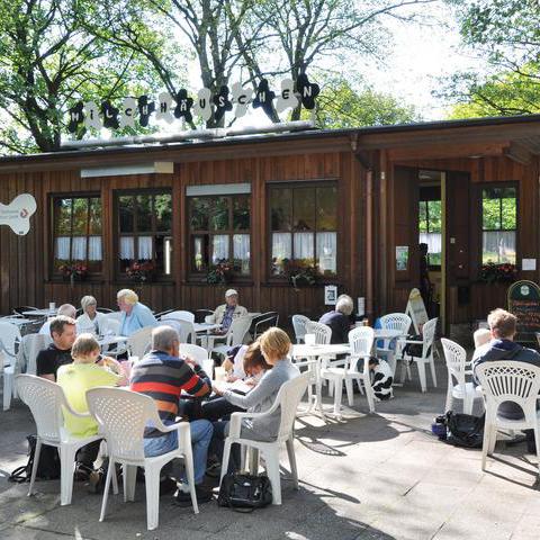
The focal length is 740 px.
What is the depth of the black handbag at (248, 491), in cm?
452.3
